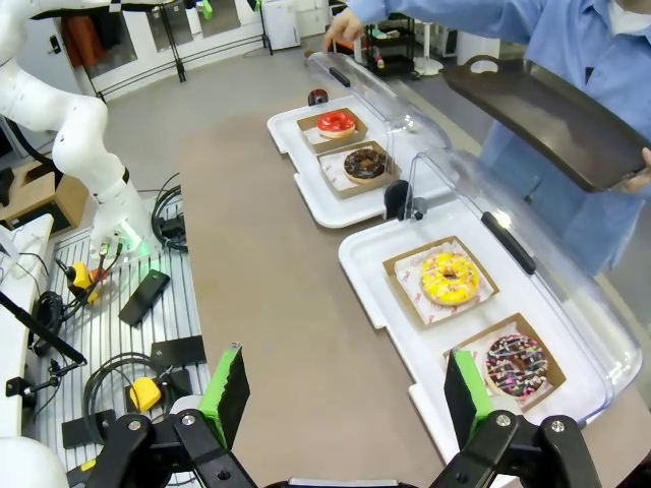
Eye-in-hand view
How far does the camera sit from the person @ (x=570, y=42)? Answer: approx. 42.3 centimetres
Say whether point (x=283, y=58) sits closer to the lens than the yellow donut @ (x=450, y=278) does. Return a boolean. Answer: false
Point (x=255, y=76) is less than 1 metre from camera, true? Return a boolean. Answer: false
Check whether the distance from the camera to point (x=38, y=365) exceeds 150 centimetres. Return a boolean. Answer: false
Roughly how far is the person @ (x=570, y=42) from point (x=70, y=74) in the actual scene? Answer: approx. 407.7 centimetres
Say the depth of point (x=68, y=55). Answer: approx. 276.2 centimetres
